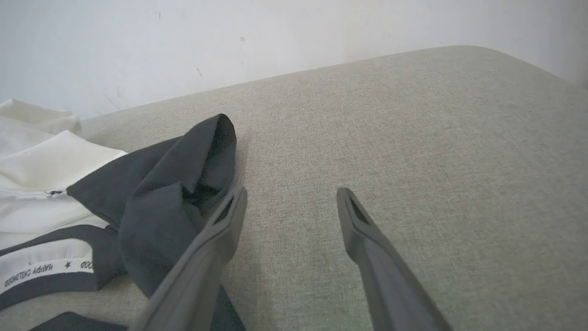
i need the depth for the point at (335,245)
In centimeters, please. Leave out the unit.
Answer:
13.9
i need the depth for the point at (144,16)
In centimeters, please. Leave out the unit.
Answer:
44.7
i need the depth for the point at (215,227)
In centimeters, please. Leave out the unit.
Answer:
8.2
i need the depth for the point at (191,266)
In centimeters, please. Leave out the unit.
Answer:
6.9
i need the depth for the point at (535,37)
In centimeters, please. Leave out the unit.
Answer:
46.4
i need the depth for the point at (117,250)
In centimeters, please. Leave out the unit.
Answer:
15.2
